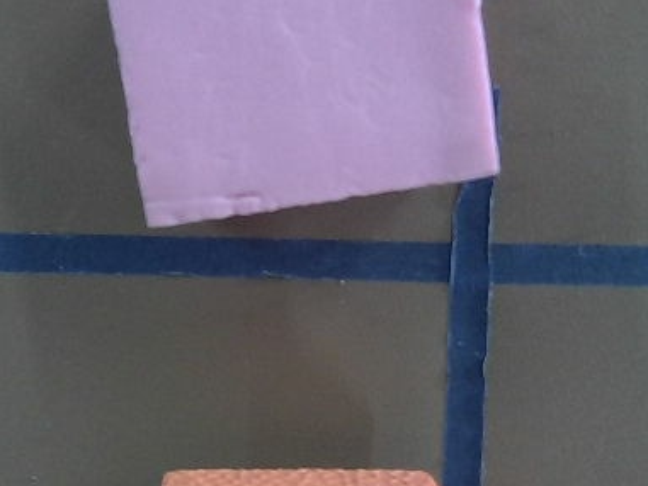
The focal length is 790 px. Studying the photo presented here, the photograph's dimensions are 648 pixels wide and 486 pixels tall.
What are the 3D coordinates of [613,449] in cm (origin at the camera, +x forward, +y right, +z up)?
(20.0, 7.0, -5.1)

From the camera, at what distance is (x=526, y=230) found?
193 millimetres

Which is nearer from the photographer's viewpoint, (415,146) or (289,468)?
(415,146)

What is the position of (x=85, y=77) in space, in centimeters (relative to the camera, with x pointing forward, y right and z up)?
(18.4, -5.7, 4.0)

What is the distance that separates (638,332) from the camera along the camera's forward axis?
197 mm

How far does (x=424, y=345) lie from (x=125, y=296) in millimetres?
74

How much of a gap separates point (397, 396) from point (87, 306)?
0.079 metres

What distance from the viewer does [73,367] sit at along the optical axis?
0.626 ft

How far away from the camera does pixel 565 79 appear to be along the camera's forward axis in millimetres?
190

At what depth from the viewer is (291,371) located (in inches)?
7.63

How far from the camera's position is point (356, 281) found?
192mm

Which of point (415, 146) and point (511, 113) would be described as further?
point (511, 113)

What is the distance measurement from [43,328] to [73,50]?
6.8 cm

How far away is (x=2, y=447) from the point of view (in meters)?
0.192

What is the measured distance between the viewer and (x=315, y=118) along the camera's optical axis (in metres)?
0.129

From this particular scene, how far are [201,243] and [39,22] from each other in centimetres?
6.5

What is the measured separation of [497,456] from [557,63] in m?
0.096

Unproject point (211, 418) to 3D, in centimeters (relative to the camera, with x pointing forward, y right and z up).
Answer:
(19.4, -2.8, -4.4)

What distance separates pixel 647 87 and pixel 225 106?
0.112 metres

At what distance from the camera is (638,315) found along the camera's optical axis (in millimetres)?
197
